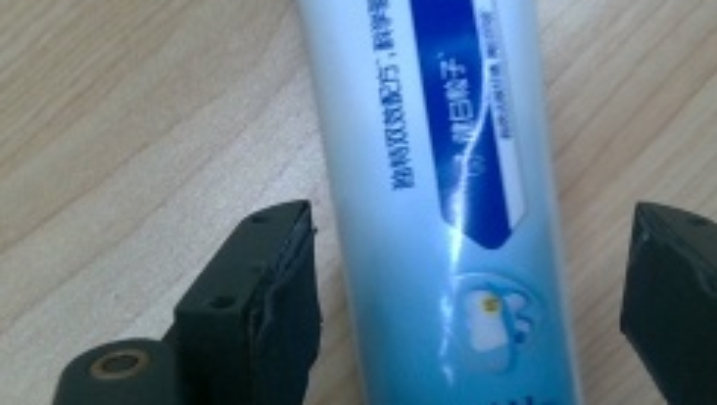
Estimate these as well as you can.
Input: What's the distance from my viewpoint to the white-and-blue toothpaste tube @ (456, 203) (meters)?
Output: 0.102 m or so.
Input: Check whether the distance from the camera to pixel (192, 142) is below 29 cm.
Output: Yes
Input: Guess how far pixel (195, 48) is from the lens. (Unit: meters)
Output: It's 0.142 m away.
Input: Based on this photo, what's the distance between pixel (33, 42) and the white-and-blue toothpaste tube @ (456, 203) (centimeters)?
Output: The distance is about 9.9 cm.
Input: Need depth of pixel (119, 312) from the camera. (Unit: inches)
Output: 5.3 in or so.
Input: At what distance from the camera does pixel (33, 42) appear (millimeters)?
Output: Looks like 145 mm.
